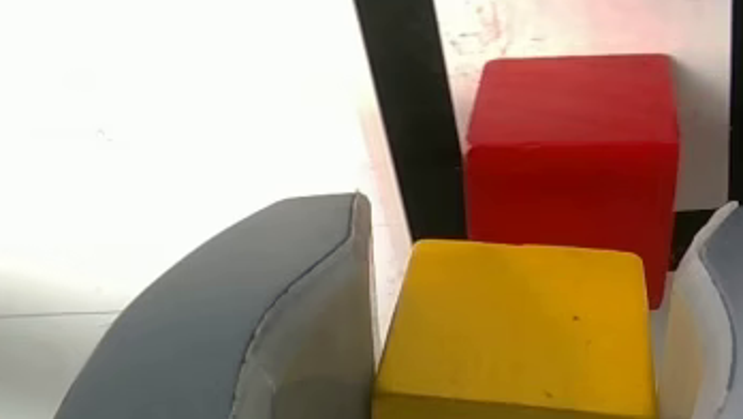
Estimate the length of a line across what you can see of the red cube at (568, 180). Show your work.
Physical span ~ 3.9 cm
Edge pixels: (466, 180), (677, 180)
Apparent span = 677 - 466 = 211 px
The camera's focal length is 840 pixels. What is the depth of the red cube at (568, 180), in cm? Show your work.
Distance = focal length * physical span / apparent span = 840 * 3.9 / 211 = 15.5 cm
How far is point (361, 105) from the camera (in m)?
0.204
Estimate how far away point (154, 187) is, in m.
0.232
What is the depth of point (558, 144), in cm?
15.5
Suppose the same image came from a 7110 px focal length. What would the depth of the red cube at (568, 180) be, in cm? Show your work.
Distance = focal length * physical span / apparent span = 7110 * 3.9 / 211 = 131.4 cm
